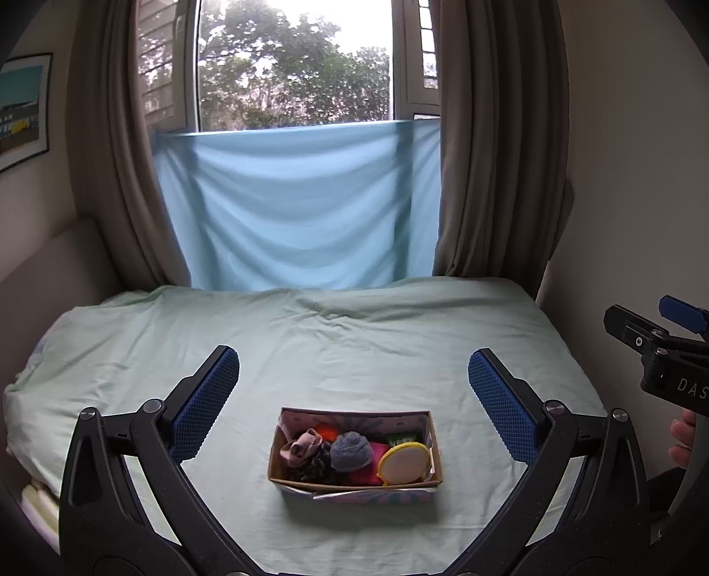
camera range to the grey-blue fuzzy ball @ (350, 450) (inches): 16.9
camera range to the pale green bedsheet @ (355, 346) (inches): 31.2
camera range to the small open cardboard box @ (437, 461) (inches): 16.0
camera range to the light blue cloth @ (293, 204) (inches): 41.4
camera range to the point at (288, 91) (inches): 36.8
